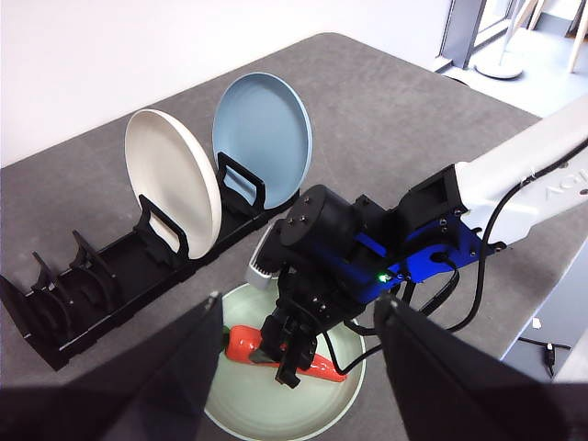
The rack seen at x=101, y=294 sits 539 mm from the camera.
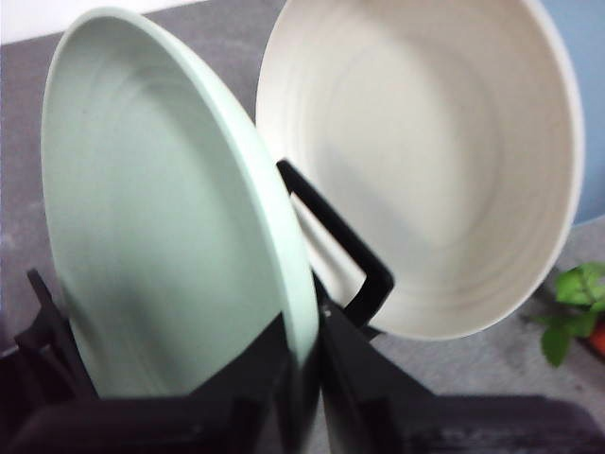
The spot at pixel x=365, y=28 sits 240 mm from the camera.
